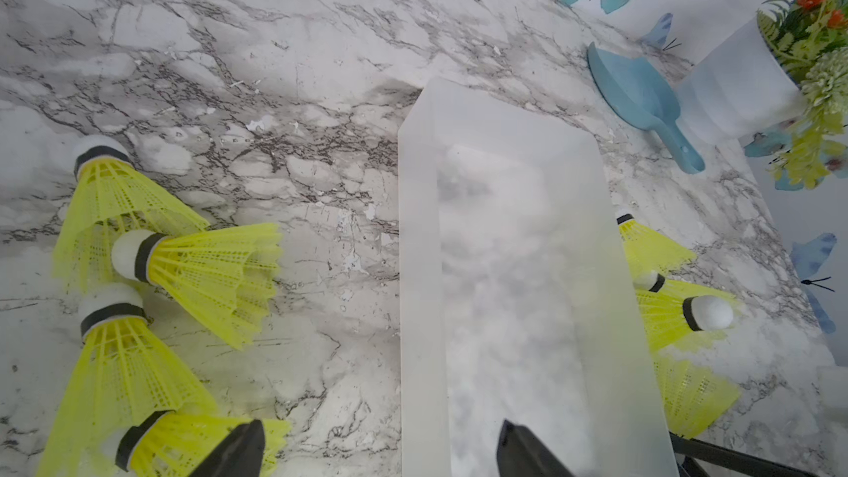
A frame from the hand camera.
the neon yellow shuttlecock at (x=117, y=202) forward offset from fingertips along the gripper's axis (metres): 0.08
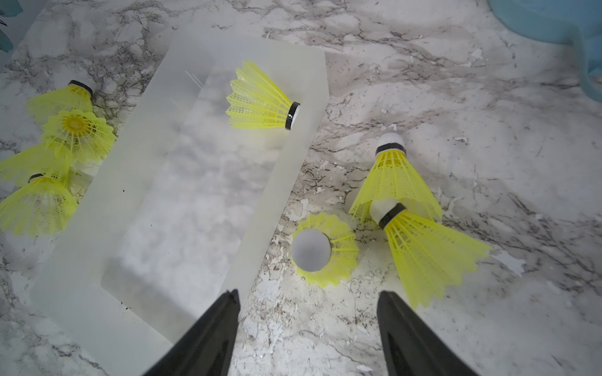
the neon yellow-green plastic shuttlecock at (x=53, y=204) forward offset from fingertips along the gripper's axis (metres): 0.16
